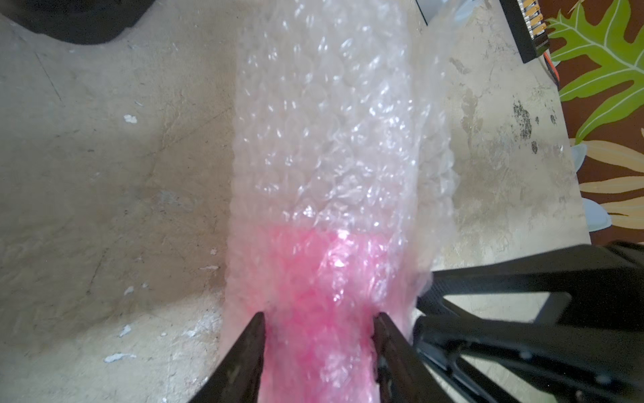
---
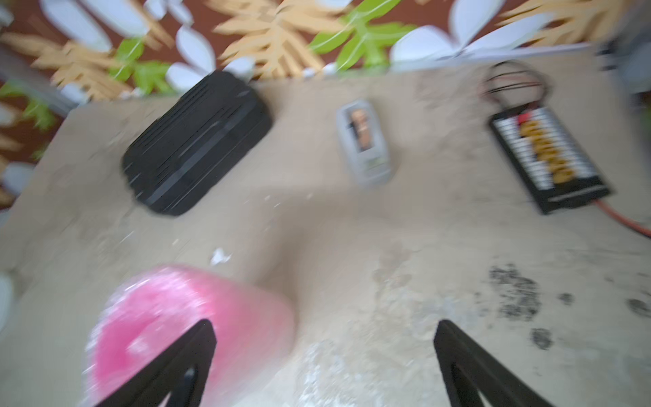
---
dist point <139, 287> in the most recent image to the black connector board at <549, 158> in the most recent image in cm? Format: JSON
{"value_cm": 44.0}
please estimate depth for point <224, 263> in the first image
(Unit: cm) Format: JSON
{"value_cm": 14.9}
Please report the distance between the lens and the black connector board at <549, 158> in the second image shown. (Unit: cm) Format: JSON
{"value_cm": 27.9}
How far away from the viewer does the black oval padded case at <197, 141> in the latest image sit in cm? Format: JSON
{"value_cm": 35.6}
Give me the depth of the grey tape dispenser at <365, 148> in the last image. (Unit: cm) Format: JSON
{"value_cm": 32.1}
